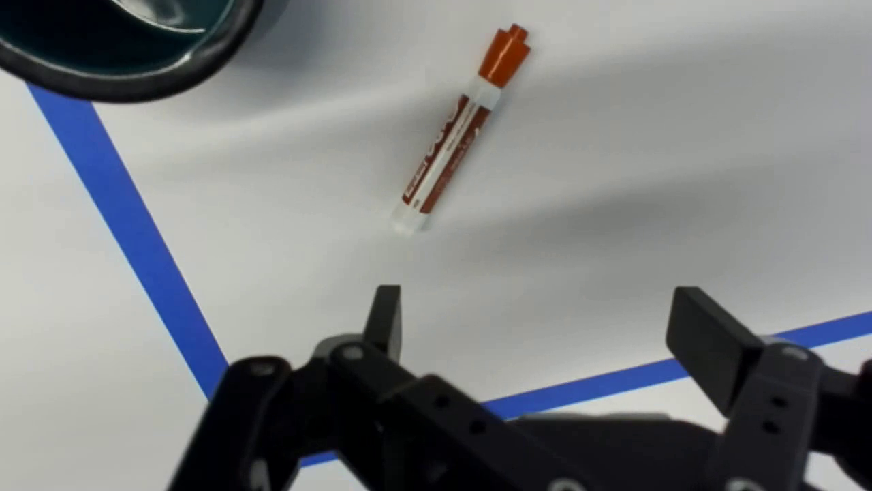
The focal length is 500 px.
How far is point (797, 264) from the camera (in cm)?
33.7
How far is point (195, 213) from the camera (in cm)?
27.3
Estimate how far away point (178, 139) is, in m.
0.25
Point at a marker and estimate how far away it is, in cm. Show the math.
Pixel: (458, 136)
Edge pixels: (402, 233), (522, 27)
Span in pixels = sqrt((522 - 402)**2 + (233 - 27)**2) = 238 px
Actual span ~ 12.6 cm
Distance = focal length * actual span / span in pixels = 500 * 12.6 / 238 = 26.5 cm
